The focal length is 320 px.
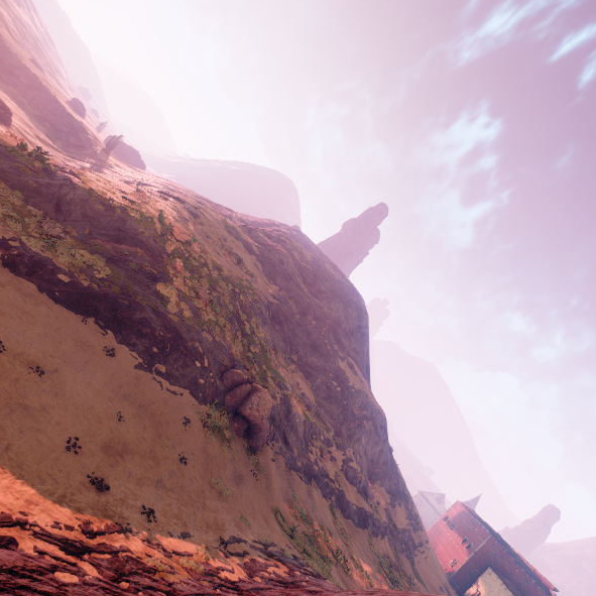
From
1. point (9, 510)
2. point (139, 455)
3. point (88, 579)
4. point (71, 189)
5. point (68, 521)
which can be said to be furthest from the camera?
point (71, 189)

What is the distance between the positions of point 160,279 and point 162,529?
50.7ft

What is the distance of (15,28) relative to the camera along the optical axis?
6563 cm

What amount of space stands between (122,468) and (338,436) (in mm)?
29364

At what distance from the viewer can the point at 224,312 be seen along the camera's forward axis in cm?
2734

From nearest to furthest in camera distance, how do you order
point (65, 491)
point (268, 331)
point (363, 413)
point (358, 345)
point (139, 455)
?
point (65, 491)
point (139, 455)
point (268, 331)
point (363, 413)
point (358, 345)

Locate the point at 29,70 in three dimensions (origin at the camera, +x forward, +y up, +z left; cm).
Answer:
(5308, 3717, 4379)

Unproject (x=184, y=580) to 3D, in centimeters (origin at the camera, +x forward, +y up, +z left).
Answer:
(845, -744, 301)

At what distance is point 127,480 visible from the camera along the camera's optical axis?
37.7ft

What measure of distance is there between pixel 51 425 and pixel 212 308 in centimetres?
1517

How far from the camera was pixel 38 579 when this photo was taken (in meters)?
5.64

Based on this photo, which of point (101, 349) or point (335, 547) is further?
point (335, 547)

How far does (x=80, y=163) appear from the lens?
4300cm

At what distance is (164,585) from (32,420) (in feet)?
21.2

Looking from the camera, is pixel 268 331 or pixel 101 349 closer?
pixel 101 349

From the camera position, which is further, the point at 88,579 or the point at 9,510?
the point at 9,510

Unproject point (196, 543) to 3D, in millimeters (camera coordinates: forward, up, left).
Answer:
(10958, -8357, 3484)

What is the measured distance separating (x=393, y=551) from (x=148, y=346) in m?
36.5

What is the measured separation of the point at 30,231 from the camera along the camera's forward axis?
16421mm

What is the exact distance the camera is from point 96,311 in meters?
17.2

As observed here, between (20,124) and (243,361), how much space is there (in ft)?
135

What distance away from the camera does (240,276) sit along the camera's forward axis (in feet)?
114

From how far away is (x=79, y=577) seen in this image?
248 inches
